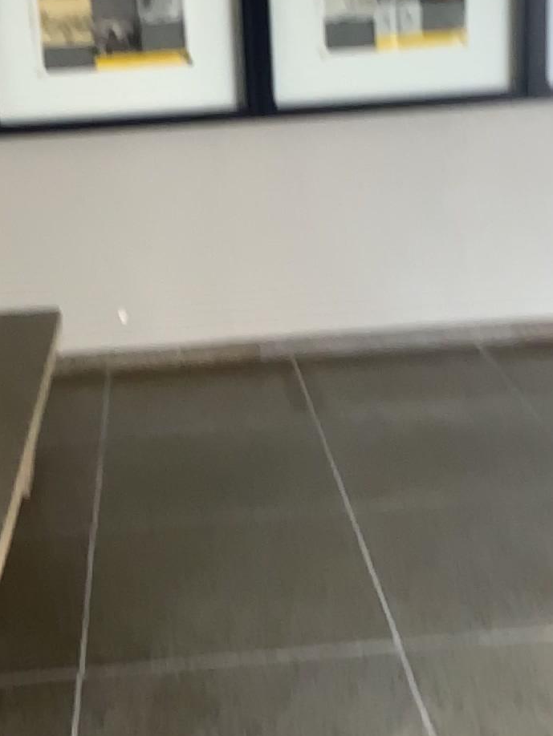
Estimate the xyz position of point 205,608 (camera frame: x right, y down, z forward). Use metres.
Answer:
(-0.16, 0.55, 3.02)

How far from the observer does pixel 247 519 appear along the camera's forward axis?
3465 mm

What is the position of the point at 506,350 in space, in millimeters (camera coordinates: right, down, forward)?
(838, -67, 4756)

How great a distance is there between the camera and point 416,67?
4486mm

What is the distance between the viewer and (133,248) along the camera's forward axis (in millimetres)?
4587

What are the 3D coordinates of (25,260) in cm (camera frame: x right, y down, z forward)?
(-89, -38, 456)

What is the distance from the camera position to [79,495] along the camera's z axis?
3639 mm

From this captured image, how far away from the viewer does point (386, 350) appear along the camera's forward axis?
4.76m

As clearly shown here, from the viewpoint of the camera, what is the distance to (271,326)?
4.73m

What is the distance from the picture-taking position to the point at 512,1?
4.45 metres

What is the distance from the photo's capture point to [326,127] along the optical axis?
4.54 m

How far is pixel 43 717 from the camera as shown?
2.62 m
